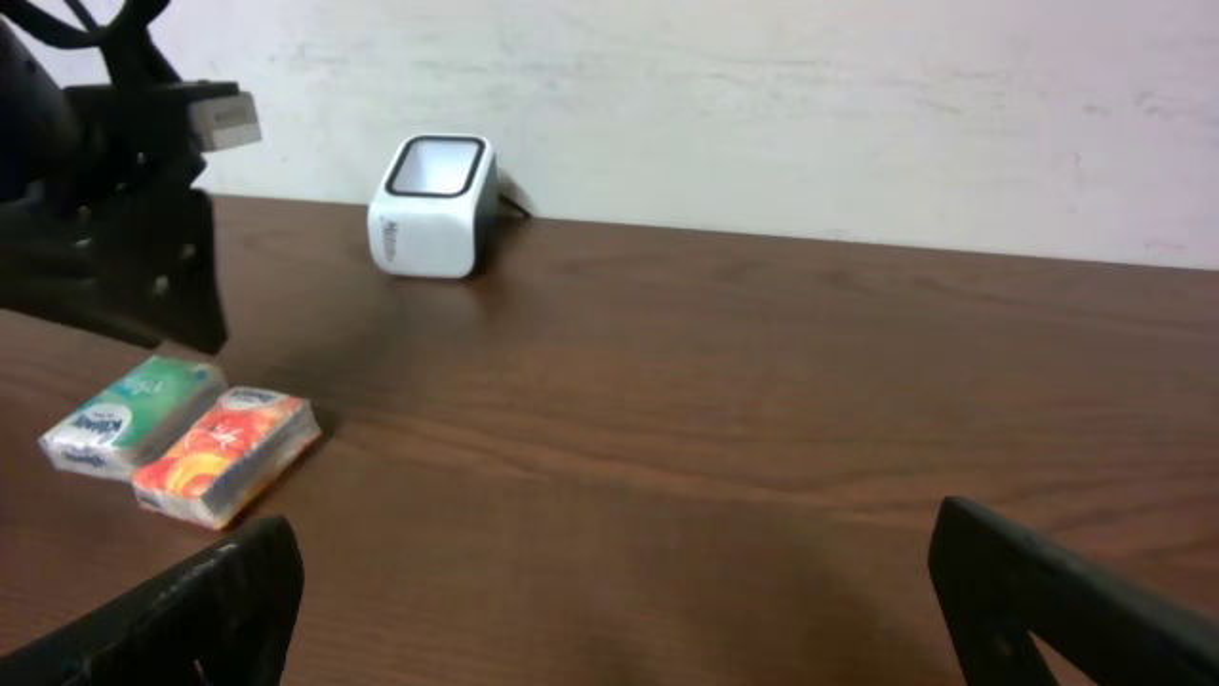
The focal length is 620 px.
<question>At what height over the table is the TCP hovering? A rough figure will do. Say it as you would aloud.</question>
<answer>sixteen centimetres</answer>
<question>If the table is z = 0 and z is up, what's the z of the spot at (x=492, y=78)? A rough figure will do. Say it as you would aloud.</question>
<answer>thirteen centimetres</answer>
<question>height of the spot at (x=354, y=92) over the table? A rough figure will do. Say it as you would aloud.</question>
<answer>eleven centimetres</answer>
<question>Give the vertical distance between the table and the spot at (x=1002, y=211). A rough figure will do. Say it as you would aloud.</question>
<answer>four centimetres</answer>
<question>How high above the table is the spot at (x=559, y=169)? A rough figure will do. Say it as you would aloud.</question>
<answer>five centimetres</answer>
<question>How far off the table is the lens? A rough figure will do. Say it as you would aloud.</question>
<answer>twenty-four centimetres</answer>
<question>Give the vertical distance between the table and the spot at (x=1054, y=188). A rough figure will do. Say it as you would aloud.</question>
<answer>six centimetres</answer>
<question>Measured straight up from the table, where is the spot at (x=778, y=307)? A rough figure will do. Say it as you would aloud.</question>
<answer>zero centimetres</answer>
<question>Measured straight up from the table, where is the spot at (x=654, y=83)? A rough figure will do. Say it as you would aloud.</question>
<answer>thirteen centimetres</answer>
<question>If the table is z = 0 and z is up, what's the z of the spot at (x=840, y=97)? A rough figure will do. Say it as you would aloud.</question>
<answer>thirteen centimetres</answer>
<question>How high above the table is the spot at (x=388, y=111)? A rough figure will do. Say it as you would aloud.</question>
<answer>ten centimetres</answer>
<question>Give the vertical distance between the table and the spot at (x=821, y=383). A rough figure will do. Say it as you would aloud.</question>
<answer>zero centimetres</answer>
